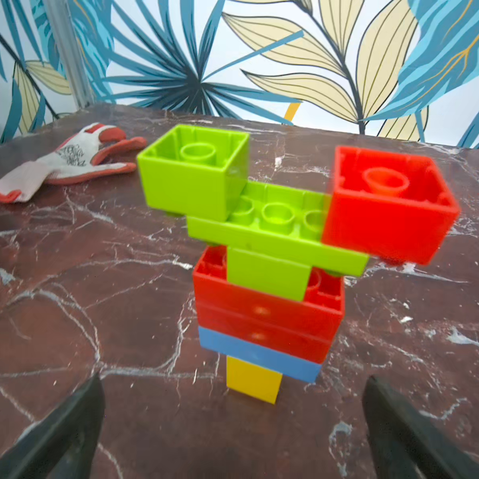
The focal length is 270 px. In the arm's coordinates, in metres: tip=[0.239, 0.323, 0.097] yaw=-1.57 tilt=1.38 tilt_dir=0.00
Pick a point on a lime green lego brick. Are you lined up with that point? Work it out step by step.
Lime green lego brick: pixel (192, 188)
Going straight down, the gripper lands at: (233, 468)
Error right in the image ~ -0.014 m
Error up in the image ~ 0.035 m
Image right, in the arm's axes = (cos(yaw), sin(yaw)) = (cos(-1.57), sin(-1.57)) = (0.001, -1.000)
Image up, in the arm's axes = (-sin(yaw), cos(yaw)) = (1.000, 0.001)
Move = error right * image right + error up * image up = -0.014 * (0.001, -1.000) + 0.035 * (1.000, 0.001) = (0.035, 0.014) m
Goal = tip + move = (0.239, 0.323) + (0.035, 0.014) = (0.274, 0.337) m
Length of the move = sqrt(0.035**2 + 0.014**2) = 0.038 m
Lined up (within 0.02 m)? 0.038 >= 0.02, so no
